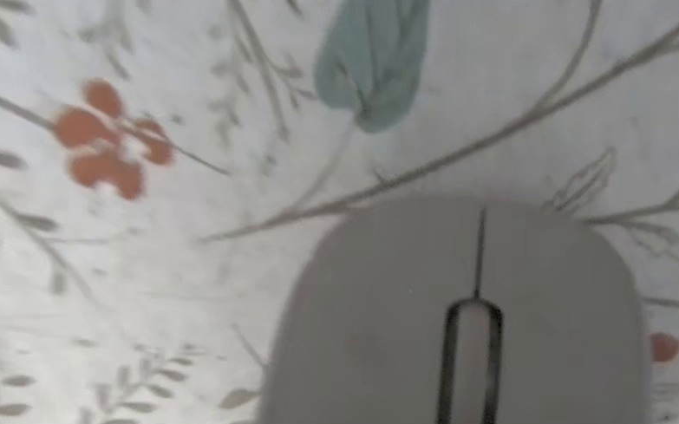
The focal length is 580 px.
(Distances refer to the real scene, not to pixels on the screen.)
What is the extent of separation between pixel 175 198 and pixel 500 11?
0.061 metres

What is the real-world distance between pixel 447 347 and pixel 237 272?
4.6cm

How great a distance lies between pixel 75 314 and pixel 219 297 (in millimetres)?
27

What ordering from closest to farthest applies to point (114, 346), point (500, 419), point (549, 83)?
point (500, 419)
point (549, 83)
point (114, 346)

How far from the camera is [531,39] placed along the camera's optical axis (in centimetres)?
9.4

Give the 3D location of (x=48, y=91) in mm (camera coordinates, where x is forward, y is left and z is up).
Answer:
(111, 44, 16)

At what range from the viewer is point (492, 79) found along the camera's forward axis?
9.6cm

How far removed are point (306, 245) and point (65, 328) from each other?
48mm

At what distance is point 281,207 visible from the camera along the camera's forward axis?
0.347 feet

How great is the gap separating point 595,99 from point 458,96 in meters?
0.022

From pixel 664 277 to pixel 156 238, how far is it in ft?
0.293

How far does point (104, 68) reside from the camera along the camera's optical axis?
108 millimetres

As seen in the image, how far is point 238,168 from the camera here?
0.106m

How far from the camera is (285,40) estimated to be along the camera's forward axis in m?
0.102

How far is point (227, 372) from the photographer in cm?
11.3

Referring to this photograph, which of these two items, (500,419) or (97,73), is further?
(97,73)

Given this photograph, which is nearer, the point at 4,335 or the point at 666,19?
the point at 666,19

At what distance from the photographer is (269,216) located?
4.20 inches

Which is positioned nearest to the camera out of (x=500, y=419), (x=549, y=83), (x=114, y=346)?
(x=500, y=419)

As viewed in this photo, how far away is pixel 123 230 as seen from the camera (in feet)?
0.369

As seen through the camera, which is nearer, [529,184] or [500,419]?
[500,419]

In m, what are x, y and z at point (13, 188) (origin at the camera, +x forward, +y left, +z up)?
(0.115, 0.053, 0.002)

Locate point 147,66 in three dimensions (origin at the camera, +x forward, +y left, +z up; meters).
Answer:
(0.106, 0.029, 0.020)
